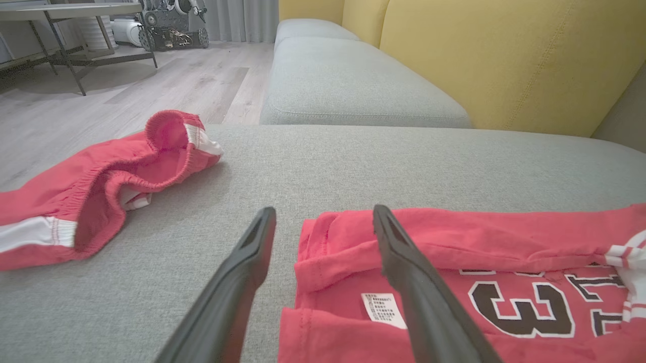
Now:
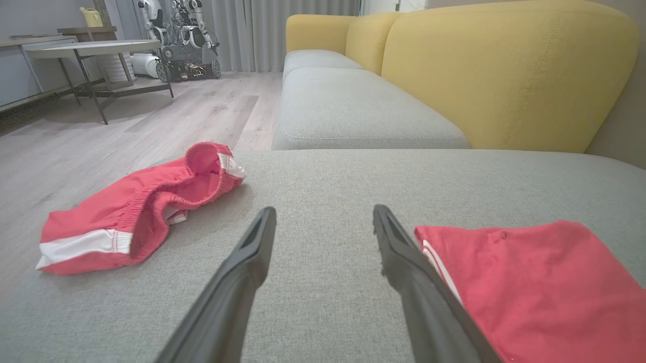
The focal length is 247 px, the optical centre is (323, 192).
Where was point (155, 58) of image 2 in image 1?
[138, 24]
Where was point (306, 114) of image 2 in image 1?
[298, 86]
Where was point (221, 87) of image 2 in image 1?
[209, 57]
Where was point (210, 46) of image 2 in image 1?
[196, 12]
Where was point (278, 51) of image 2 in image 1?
[270, 20]
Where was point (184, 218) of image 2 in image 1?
[147, 202]
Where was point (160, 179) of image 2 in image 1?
[115, 155]
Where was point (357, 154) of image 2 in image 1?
[353, 130]
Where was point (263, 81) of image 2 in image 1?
[254, 53]
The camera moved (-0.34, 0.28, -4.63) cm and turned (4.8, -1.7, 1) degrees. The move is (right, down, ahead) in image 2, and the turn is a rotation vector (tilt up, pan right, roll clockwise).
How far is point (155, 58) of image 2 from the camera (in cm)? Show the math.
In image 1: (138, 24)
Lens distortion: too large to triangulate
Depth ≈ 270.9 cm
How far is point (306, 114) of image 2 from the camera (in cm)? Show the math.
In image 1: (298, 86)
Lens distortion: small
Without the rotation = (298, 86) rotated by (-4.8, 1.7, -1) degrees = (304, 110)
Disparity in y = 110 - 114 = -4 px, too small to triangulate
Depth ≈ 72.1 cm
